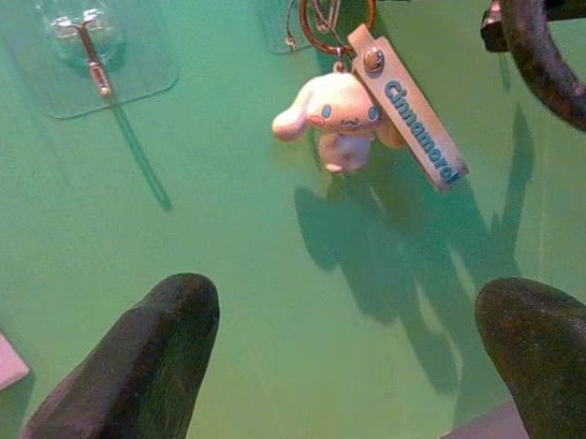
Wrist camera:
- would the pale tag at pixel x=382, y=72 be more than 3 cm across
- no
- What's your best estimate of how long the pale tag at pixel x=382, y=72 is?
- 7.0 cm
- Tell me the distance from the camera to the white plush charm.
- 17.2 cm
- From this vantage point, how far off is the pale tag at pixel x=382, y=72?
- 15.6 cm
